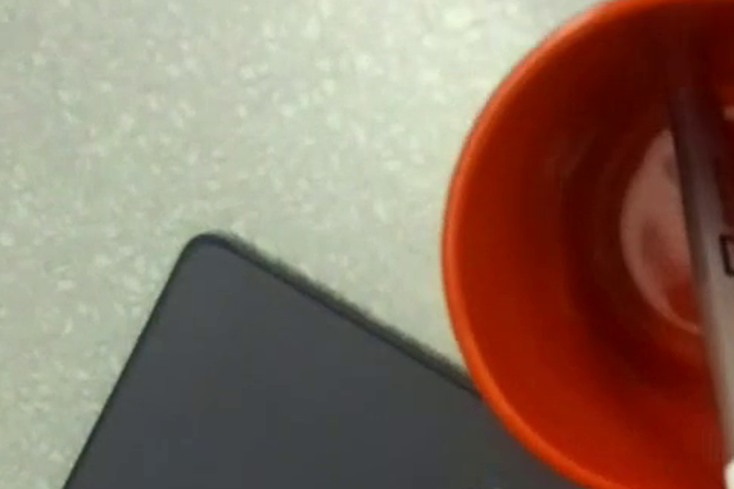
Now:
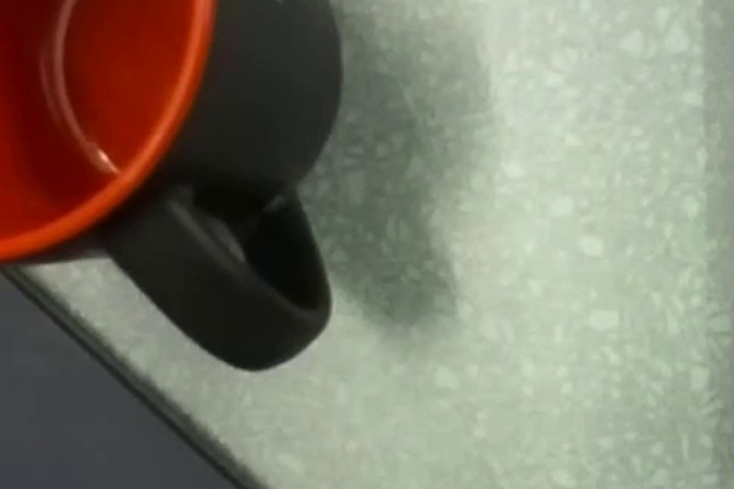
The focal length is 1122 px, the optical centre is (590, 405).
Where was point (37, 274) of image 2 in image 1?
hidden
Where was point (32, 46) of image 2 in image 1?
[588, 243]
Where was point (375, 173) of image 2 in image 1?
out of view
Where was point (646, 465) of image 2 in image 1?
out of view
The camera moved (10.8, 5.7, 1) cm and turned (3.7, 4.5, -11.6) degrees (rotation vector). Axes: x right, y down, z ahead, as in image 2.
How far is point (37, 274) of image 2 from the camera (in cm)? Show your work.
In image 1: hidden, so can't triangulate
Depth: about 26.6 cm
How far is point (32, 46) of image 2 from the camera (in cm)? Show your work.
In image 1: (588, 243)
Lens distortion: small
Without the rotation = (588, 243) rotated by (-3.7, -4.5, 11.6) degrees = (526, 310)
Parallax in x = 526 - 32 = 494 px
Pixels from centre = 526 - 590 = -64 px
Depth = (focal length * move right - pixels from centre * move ahead) / parallax = (1122 * 10.8 - (-64) * 1) / 494 = (12117.6 - (-64)) / 494 = 12181.6 / 494 = 24.7 cm
